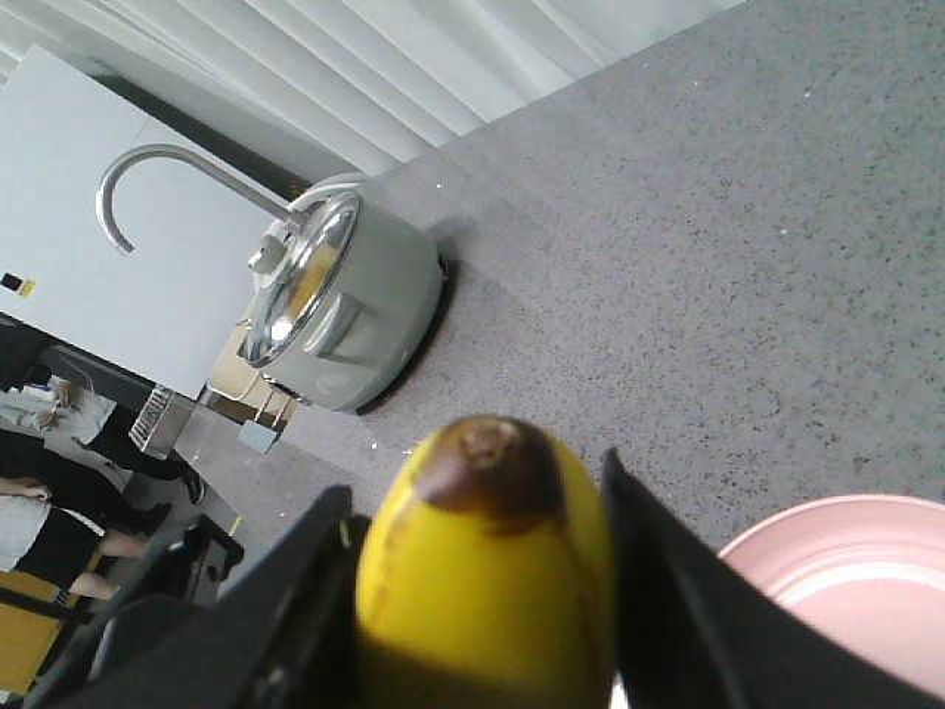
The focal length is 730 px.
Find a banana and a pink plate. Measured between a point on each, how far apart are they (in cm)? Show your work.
Banana: pixel (488, 567), depth ≈ 7.8 cm
Pink plate: pixel (854, 562), depth ≈ 32.2 cm
Difference in the image plane ≈ 18.3 cm
Depth difference = 32.2 - 7.8 = 24.4 cm
Total distance = √(difference in the image plane² + depth difference²) = √(18.3² + 24.4²) = 30.5 cm
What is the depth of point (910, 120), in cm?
43.1
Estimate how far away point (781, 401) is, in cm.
40.5
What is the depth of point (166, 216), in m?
1.60
